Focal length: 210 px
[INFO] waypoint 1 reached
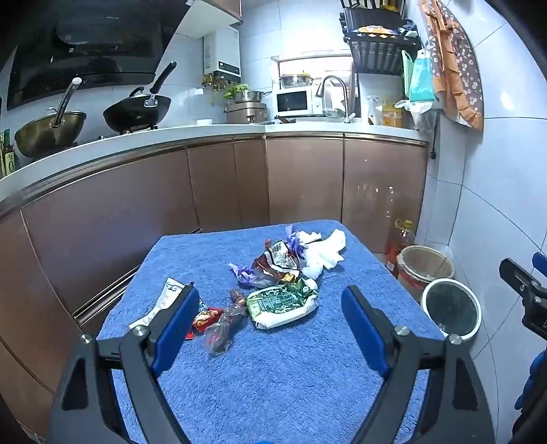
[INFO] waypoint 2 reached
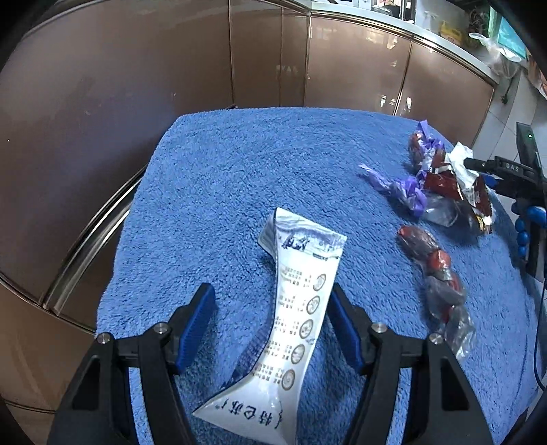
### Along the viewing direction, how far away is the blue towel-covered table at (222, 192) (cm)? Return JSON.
{"result_cm": 19.2}

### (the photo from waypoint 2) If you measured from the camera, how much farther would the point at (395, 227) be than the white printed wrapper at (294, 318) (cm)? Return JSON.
{"result_cm": 6.8}

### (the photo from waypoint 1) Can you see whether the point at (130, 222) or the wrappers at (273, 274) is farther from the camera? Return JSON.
{"result": "point at (130, 222)"}

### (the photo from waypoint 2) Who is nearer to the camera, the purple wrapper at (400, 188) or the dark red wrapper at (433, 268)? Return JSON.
{"result": "dark red wrapper"}

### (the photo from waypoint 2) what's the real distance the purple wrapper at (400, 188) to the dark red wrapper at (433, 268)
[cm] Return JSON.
{"result_cm": 8.3}

